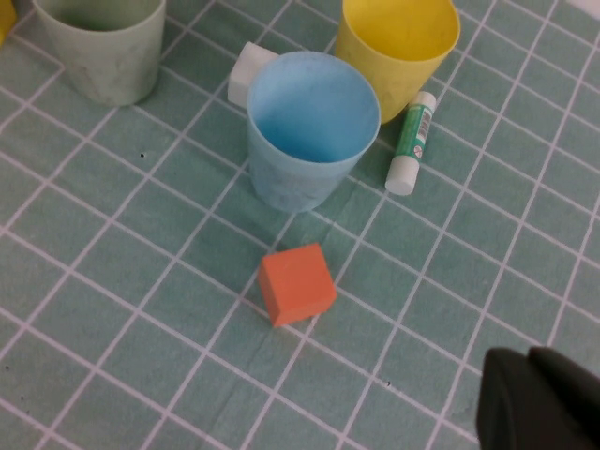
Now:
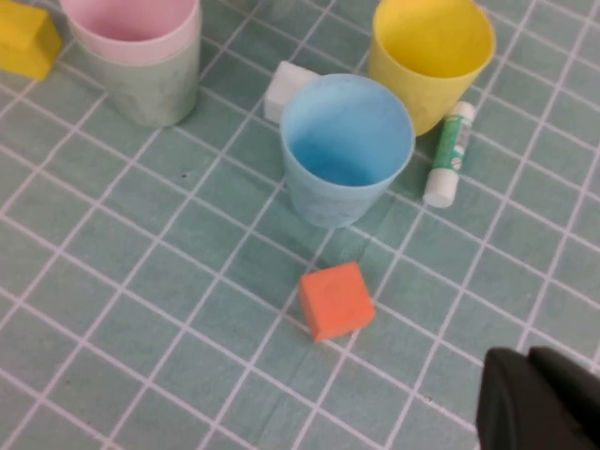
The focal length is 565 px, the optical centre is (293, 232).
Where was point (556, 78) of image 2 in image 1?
[514, 74]
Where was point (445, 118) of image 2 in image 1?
[408, 107]
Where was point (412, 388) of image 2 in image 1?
[370, 373]
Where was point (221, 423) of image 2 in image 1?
[173, 411]
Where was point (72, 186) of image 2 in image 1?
[21, 162]
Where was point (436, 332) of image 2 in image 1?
[395, 317]
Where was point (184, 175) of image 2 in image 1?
[141, 155]
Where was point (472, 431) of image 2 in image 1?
[430, 415]
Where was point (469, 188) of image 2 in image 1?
[429, 177]
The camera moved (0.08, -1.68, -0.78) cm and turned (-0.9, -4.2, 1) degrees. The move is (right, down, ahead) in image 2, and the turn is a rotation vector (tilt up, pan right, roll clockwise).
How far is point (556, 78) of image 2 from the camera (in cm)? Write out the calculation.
Match in image 1: (514, 74)
Lens distortion: small
Without the rotation = (514, 74) rotated by (0.9, 4.2, -1) degrees = (561, 55)
Disparity in y = 55 − 78 = -23 px
Pixels from centre = 55 − 232 = -177 px
Depth = (focal length × move down − pixels from centre × move ahead) ÷ disparity = (565 × (-1.68) − (-177) × (-0.78)) ÷ (-23) = (-949.2 − 138.06) ÷ (-23) = -1087.26 ÷ (-23) = 47.3 cm
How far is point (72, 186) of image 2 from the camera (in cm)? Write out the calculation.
Match in image 1: (21, 162)
Lens distortion: small
Without the rotation = (21, 162) rotated by (0.9, 4.2, -1) degrees = (69, 160)
Disparity in y = 160 − 186 = -26 px
Pixels from centre = 160 − 232 = -72 px
Depth = (focal length × move down − pixels from centre × move ahead) ÷ disparity = (565 × (-1.68) − (-72) × (-0.78)) ÷ (-26) = (-949.2 − 56.16) ÷ (-26) = -1005.36 ÷ (-26) = 38.7 cm
